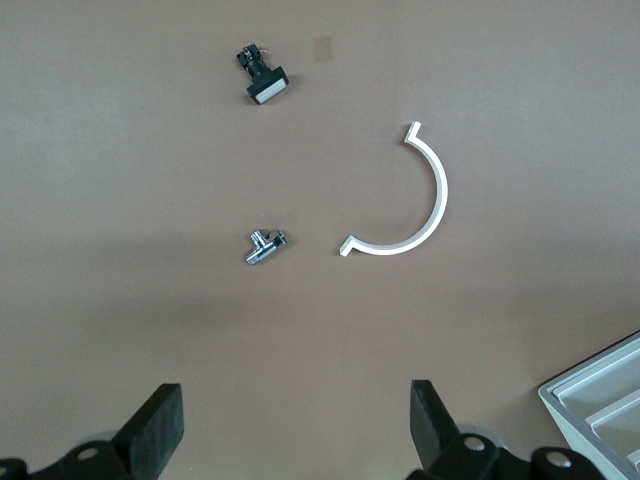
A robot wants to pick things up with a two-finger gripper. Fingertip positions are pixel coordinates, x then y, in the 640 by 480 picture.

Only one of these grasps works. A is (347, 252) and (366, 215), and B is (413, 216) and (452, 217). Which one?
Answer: B

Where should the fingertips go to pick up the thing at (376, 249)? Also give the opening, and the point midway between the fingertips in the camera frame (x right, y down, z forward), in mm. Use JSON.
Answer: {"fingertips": [[421, 215], [441, 226]], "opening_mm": 32, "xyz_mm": [146, -31, 521]}

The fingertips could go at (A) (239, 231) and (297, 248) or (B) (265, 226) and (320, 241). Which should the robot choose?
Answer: A

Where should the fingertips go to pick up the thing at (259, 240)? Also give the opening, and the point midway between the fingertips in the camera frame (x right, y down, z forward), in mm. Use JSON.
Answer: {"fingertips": [[251, 224], [274, 259]], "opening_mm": 57, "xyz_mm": [-81, -3, 522]}

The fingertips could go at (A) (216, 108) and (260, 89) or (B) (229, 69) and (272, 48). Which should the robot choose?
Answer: B

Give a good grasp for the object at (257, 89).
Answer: [[231, 54], [290, 93]]

